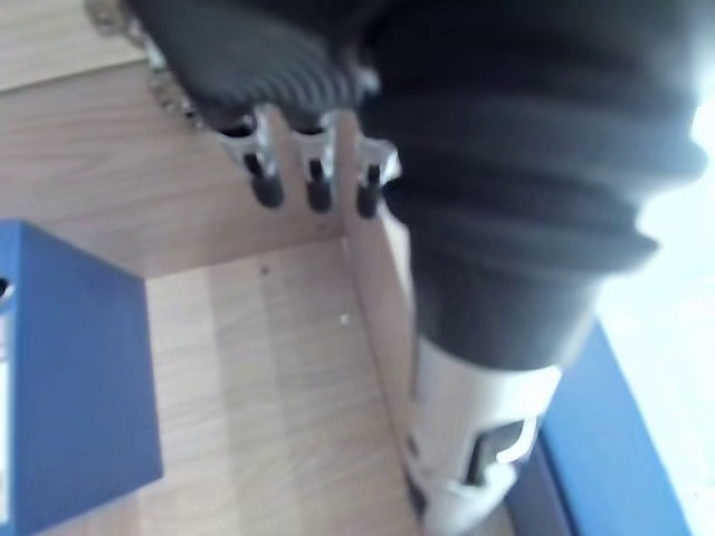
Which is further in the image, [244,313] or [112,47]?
[244,313]

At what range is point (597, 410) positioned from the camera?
126 millimetres

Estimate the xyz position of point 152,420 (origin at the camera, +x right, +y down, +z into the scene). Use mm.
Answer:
(-283, 188, 451)

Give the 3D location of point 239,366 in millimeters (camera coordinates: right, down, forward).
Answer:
(-178, 124, 479)

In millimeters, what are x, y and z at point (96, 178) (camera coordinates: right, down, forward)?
(-210, -79, 264)

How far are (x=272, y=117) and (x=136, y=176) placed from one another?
0.12m

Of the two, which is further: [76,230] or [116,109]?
[76,230]

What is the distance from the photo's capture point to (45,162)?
0.781 feet

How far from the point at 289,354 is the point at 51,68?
38.1 cm

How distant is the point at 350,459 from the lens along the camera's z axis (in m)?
0.45

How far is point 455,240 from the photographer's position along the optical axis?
2.39 inches

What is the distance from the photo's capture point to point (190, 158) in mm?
261

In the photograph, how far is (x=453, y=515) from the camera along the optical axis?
102mm

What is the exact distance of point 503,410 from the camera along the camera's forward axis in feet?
0.25

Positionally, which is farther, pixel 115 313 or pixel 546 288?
pixel 115 313

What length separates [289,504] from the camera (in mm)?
430

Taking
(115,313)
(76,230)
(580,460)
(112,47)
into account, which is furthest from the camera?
(115,313)

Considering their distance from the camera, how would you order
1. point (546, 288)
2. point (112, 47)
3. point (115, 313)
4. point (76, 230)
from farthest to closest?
1. point (115, 313)
2. point (76, 230)
3. point (112, 47)
4. point (546, 288)

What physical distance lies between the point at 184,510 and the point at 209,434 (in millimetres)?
91

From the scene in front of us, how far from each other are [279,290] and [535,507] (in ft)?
1.40

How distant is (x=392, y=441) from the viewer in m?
0.45

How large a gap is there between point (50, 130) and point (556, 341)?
30.3 centimetres

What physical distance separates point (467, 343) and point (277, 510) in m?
0.47
